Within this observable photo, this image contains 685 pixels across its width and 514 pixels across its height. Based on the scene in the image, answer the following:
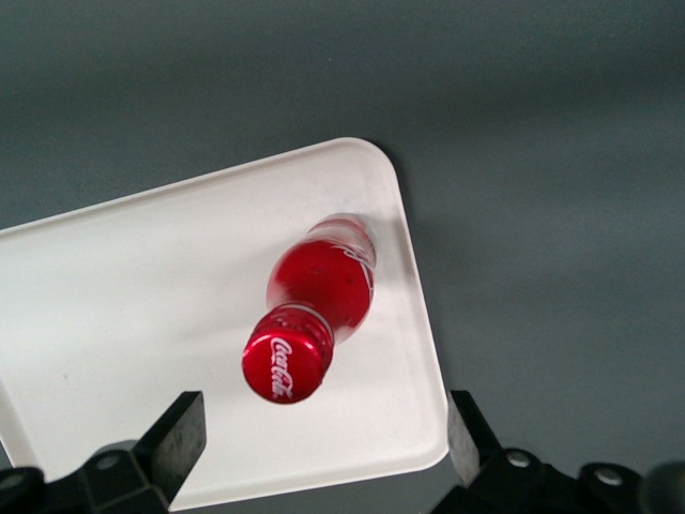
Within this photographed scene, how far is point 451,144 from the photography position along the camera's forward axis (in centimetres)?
28.6

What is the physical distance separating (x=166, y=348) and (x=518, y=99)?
32.4 cm

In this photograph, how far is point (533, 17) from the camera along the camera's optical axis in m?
0.266

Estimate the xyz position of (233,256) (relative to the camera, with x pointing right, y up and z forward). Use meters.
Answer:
(-0.086, 0.001, 0.313)

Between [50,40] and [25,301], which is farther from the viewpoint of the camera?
[25,301]

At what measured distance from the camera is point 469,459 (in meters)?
0.110

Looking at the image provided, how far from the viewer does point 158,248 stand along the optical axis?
12.42 inches

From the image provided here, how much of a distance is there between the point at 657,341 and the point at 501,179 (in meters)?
0.173

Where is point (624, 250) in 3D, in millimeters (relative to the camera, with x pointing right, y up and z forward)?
(200, 5, 294)

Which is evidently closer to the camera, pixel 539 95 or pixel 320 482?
pixel 539 95

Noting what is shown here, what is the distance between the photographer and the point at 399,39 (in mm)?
274

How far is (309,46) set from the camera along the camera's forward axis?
0.278 meters

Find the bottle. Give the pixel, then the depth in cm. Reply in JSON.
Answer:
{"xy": [322, 295], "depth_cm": 16.6}

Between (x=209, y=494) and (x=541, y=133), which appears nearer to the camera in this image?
(x=541, y=133)

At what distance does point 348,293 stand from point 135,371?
0.252 m

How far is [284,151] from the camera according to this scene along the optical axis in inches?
11.59

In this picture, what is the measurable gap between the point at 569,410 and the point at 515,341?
2.98 inches

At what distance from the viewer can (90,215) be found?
1.027 ft
